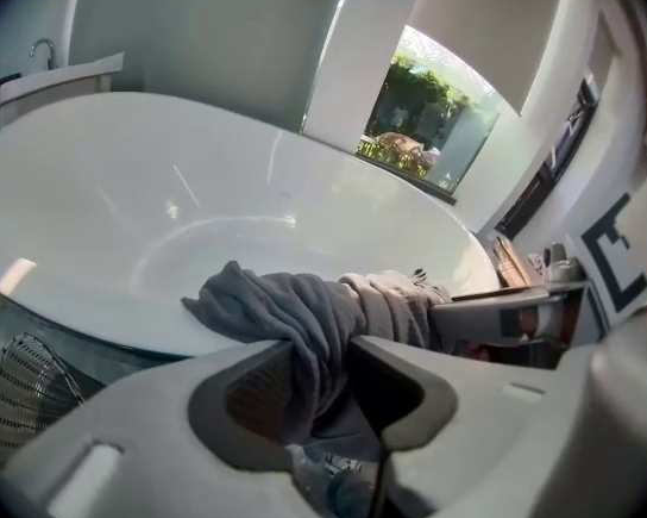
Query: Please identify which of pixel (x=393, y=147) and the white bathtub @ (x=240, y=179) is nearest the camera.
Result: white bathtub @ (x=240, y=179)
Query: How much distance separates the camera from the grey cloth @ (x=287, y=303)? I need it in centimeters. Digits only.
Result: 10.3
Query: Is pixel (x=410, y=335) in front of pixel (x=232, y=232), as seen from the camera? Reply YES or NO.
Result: YES
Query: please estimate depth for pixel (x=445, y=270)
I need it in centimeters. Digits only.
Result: 49.7
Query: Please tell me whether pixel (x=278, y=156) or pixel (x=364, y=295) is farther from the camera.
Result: pixel (x=278, y=156)
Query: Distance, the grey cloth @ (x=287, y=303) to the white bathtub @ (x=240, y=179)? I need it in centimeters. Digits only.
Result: 61.4
